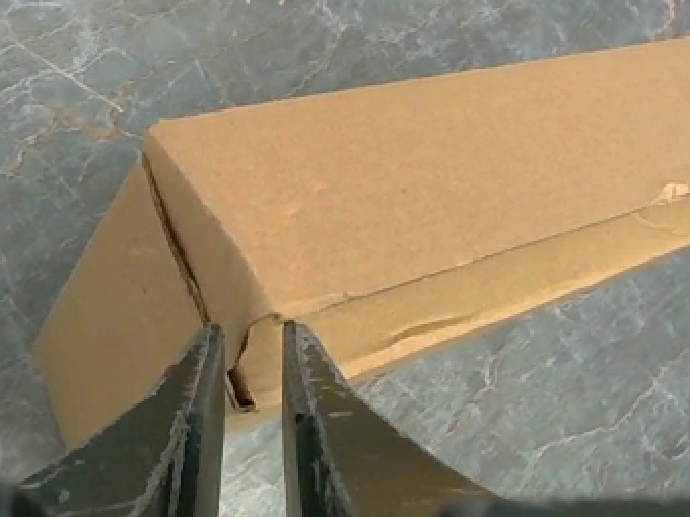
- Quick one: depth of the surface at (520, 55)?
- That's 0.507 meters.
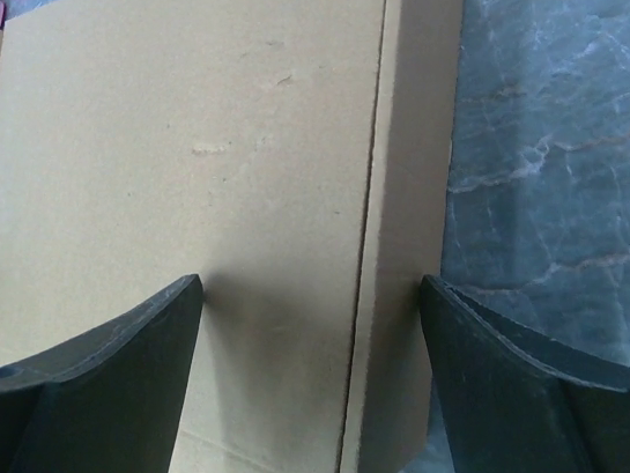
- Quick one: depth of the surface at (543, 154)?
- That's 0.156 meters.
